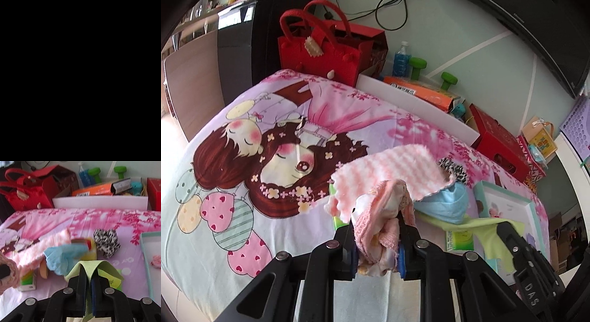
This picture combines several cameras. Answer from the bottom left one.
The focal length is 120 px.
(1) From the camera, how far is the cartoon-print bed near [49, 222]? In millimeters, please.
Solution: 429
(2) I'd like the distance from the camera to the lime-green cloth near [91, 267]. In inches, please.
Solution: 4.1
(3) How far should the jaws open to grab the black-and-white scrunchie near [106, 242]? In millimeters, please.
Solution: 47
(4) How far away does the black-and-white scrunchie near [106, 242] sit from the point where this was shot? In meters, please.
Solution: 0.250
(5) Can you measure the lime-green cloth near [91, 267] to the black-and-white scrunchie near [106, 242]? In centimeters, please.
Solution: 15.0
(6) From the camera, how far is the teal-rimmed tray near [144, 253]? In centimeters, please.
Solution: 22.1
